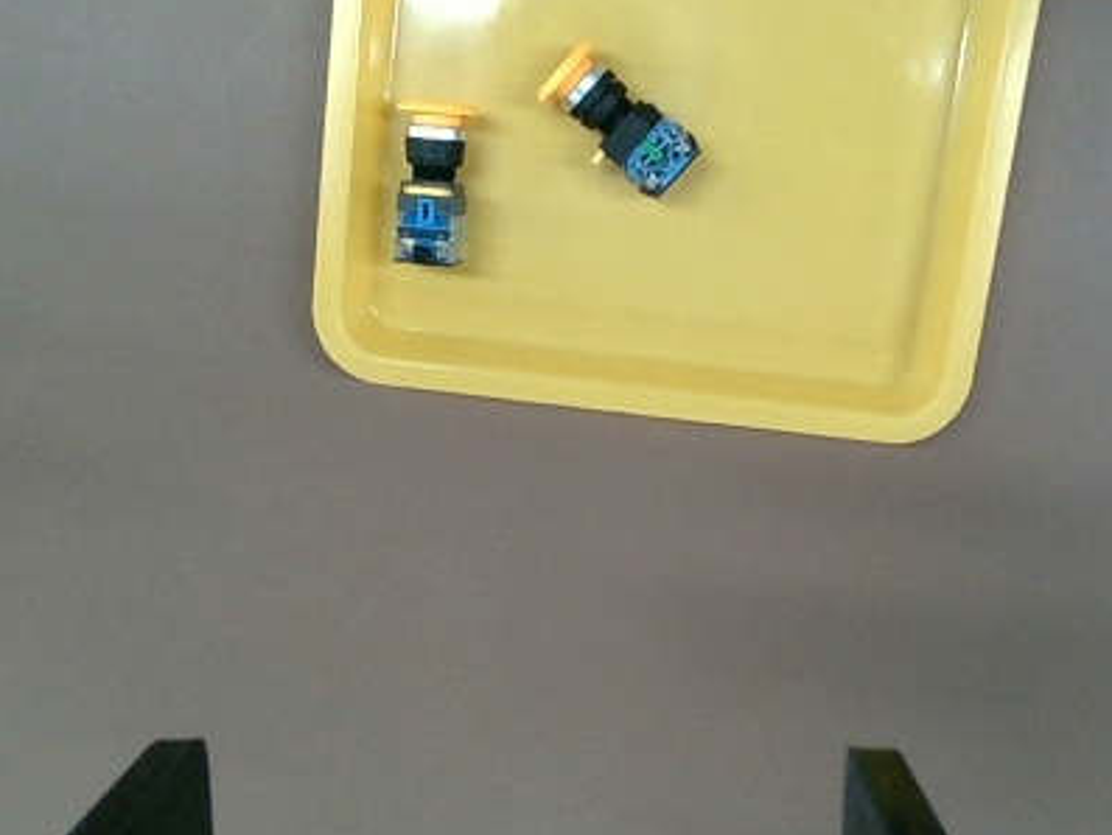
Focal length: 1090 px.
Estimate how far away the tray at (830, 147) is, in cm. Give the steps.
Actual span ≈ 33.5 cm
Edge pixels: (330, 97), (1008, 179)
Apparent span = √((1008 − 330)² + (179 − 97)²) = 683 px
Distance = focal length × actual span / apparent span = 1090 × 33.5 / 683 = 53.5 cm
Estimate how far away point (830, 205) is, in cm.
55.8
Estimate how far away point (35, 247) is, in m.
0.565
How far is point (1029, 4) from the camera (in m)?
0.516
